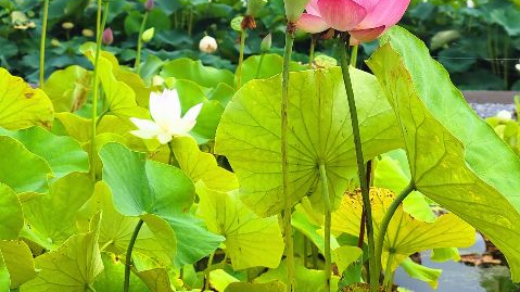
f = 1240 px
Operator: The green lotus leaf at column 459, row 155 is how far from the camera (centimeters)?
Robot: approximately 206 cm
